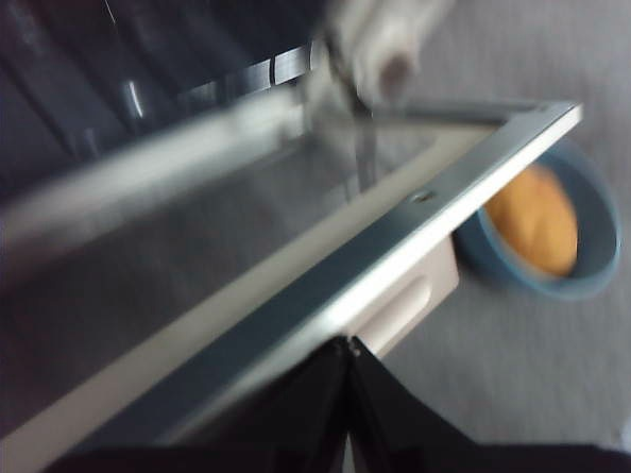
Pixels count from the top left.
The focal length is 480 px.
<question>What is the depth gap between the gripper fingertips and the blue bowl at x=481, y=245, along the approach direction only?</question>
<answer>around 0.202 meters</answer>
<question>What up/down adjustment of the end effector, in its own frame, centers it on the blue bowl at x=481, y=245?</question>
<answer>down: 0.036 meters</answer>
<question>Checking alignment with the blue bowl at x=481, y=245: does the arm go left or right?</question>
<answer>right</answer>
